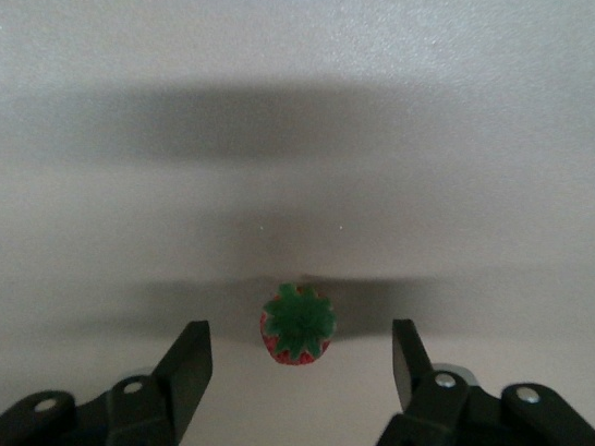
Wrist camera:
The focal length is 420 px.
**Approach-axis distance from fingertips to the strawberry, please. Round it. Answer in a sentence.**
For the fingertips to be even with the strawberry, the arm must advance 0.01 meters.

